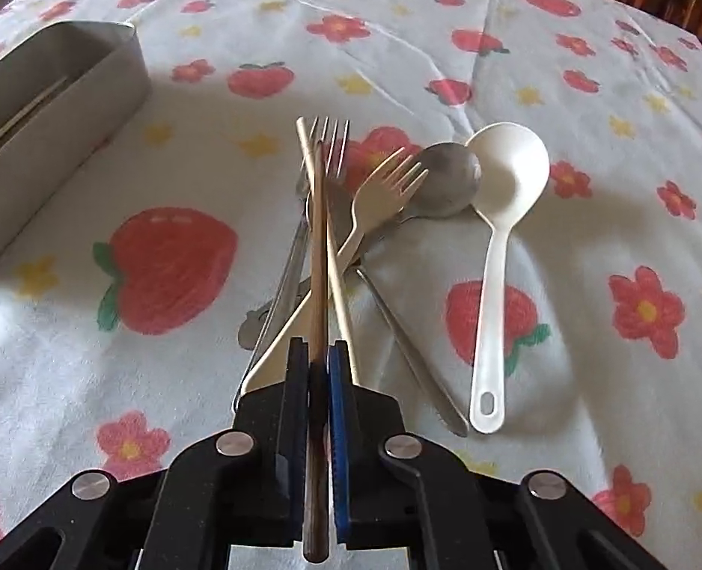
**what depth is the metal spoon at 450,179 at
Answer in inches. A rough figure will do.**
Around 10 in.

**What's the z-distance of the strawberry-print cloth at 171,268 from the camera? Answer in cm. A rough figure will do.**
It's about 22 cm away.

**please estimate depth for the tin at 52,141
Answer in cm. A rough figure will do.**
23 cm from the camera.

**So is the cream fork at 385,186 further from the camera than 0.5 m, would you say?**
No

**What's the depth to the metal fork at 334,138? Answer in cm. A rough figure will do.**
The depth is 28 cm.

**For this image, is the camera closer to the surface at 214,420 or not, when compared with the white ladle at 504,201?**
Yes

